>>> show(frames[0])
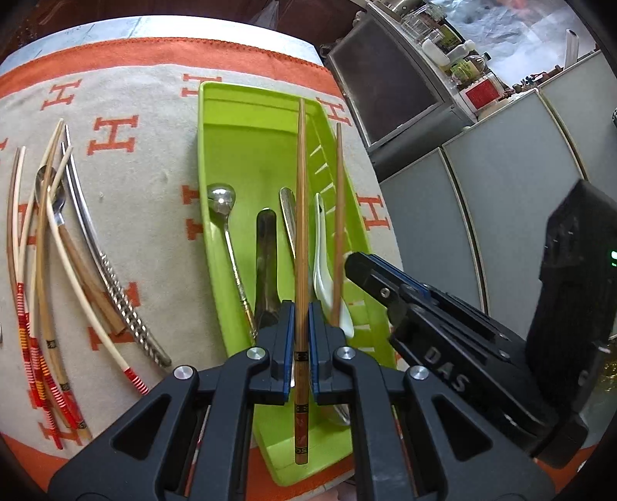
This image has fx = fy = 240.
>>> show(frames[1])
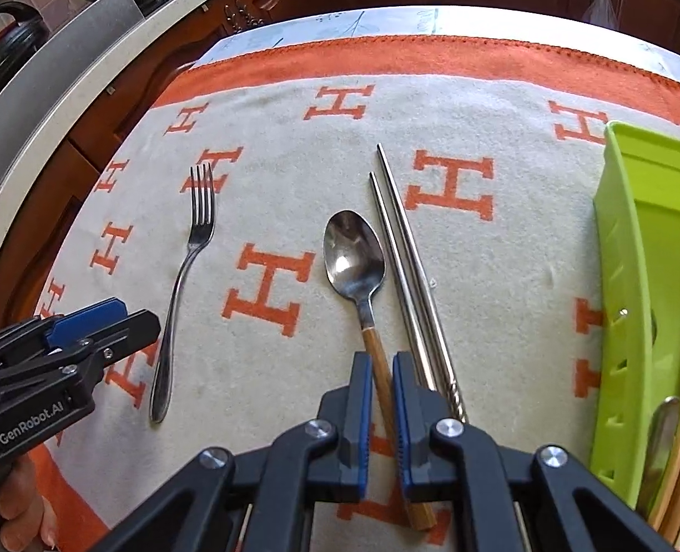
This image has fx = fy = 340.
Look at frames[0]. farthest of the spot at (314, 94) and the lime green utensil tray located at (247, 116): the spot at (314, 94)
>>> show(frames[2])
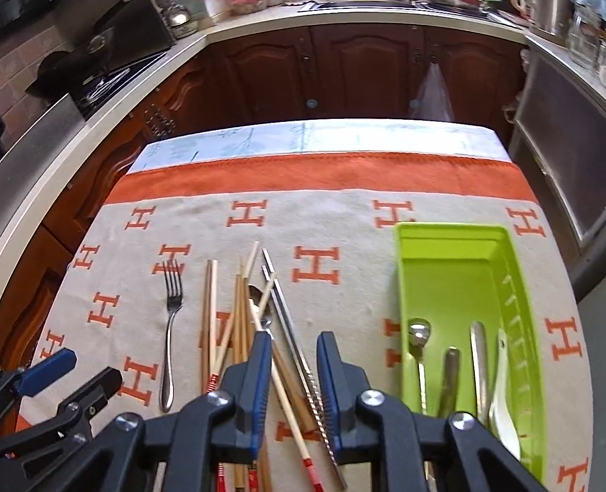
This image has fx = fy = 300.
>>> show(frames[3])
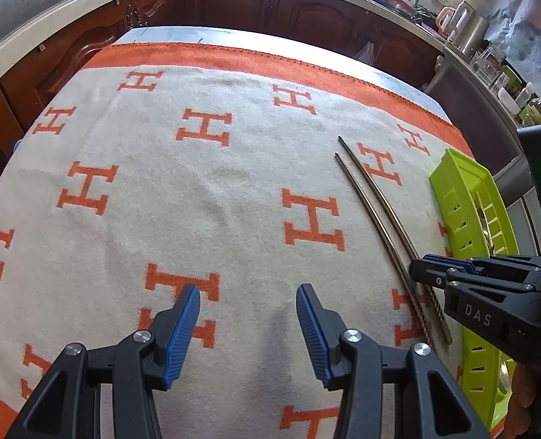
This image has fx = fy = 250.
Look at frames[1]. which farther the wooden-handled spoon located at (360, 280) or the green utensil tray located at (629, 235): the wooden-handled spoon
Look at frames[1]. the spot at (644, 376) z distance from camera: 6.7 cm
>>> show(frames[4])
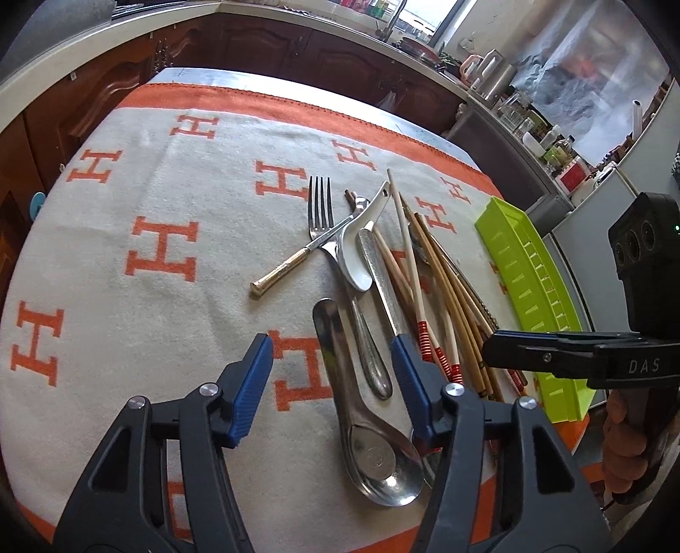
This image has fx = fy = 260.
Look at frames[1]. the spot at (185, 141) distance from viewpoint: 27.5 cm
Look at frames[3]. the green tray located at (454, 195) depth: 20.8 cm
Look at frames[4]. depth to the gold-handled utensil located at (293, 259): 16.6 cm
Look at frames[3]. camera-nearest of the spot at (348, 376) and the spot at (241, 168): the spot at (348, 376)
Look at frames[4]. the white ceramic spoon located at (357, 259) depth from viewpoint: 18.7 cm
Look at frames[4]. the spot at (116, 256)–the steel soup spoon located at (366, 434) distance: 18.0 cm
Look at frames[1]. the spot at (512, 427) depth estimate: 11.4 cm
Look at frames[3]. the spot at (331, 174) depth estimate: 20.7 cm
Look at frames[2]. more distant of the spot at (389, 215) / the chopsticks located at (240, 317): the spot at (389, 215)
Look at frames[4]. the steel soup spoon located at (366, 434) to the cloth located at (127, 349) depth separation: 2.2 cm
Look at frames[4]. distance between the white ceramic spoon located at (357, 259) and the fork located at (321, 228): 3.6 cm
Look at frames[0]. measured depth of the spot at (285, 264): 19.1 cm
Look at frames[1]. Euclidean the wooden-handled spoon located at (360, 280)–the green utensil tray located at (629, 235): 11.8 cm
